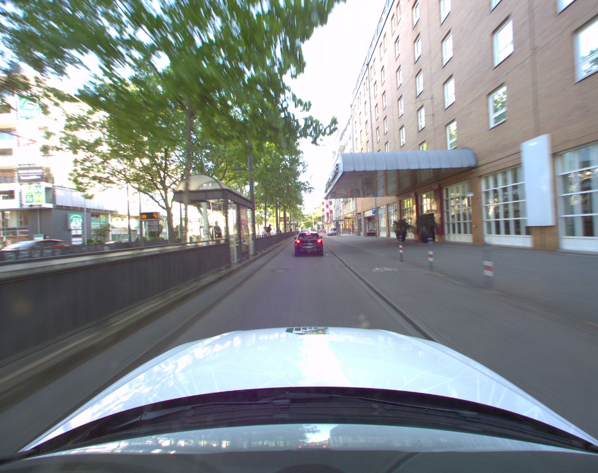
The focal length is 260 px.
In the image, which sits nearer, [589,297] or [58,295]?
[58,295]

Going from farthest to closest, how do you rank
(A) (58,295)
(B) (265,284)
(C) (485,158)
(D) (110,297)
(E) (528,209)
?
(C) (485,158), (E) (528,209), (B) (265,284), (D) (110,297), (A) (58,295)

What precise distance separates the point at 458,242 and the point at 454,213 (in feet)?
7.41

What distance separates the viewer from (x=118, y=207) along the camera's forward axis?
180ft

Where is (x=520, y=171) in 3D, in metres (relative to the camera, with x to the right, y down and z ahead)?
(9.98, -2.90, 11.46)

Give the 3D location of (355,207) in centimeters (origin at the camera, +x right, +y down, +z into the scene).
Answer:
(1026, -522, 4672)

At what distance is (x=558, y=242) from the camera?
9.88 meters

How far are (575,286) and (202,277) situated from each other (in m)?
8.18

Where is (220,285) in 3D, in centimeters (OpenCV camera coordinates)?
(-206, 126, 698)

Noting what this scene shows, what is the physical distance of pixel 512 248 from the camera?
39.4ft

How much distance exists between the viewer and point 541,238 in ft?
34.3

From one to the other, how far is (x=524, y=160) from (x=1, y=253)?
27.0 m

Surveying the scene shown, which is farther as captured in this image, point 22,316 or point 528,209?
point 528,209

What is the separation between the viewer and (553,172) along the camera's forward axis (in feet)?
32.2

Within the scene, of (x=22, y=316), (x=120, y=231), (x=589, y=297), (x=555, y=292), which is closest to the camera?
(x=22, y=316)

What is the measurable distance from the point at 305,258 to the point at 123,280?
36.5ft

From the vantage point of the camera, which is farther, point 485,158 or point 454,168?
point 454,168

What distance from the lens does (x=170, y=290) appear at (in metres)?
4.96

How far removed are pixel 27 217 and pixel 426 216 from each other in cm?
5544

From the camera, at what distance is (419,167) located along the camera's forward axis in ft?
45.8

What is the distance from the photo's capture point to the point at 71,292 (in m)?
2.92

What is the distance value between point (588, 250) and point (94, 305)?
1378 cm

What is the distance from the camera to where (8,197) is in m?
44.4
